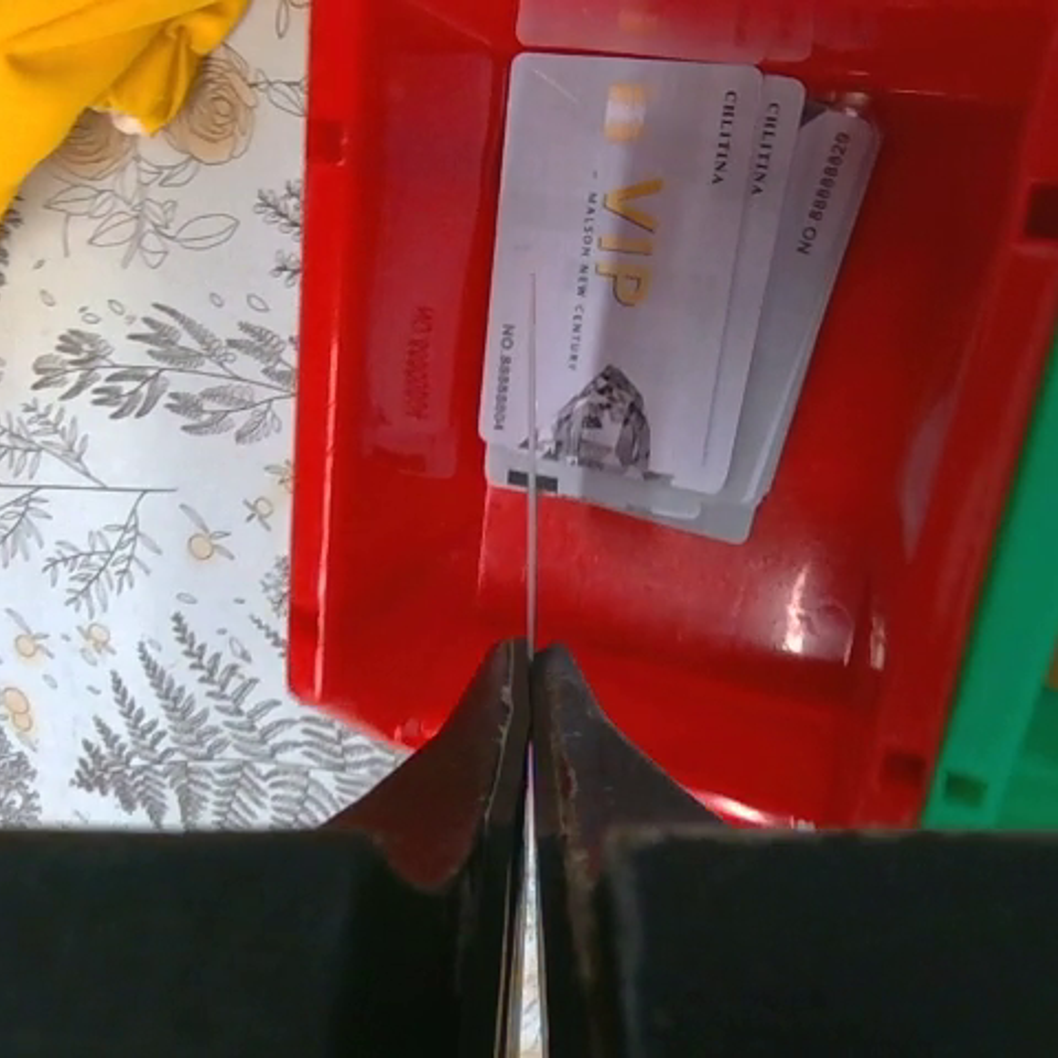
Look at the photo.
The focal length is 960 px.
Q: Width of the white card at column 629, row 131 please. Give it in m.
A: I'd estimate 0.052 metres.
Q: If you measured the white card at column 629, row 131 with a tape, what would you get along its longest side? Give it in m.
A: I make the white card at column 629, row 131 about 0.087 metres.
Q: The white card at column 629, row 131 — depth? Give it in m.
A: Depth: 0.200 metres.
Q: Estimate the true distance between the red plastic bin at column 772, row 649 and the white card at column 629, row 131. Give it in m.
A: Looks like 0.125 metres.
